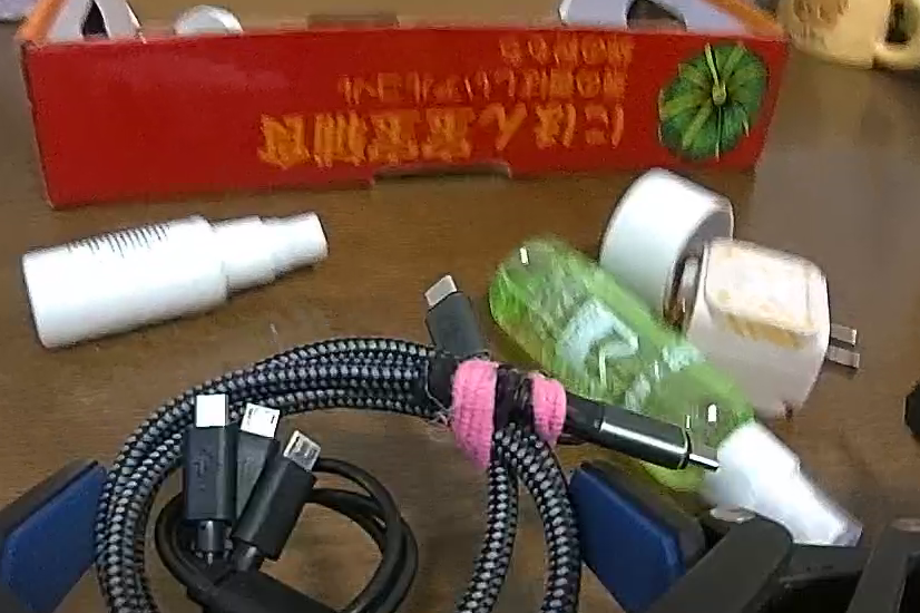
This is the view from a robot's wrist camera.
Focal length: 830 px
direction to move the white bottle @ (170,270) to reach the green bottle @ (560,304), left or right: right
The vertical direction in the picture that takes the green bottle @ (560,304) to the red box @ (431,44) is up.
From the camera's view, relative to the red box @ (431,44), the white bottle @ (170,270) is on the left.
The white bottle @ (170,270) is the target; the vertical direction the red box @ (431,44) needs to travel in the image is down.
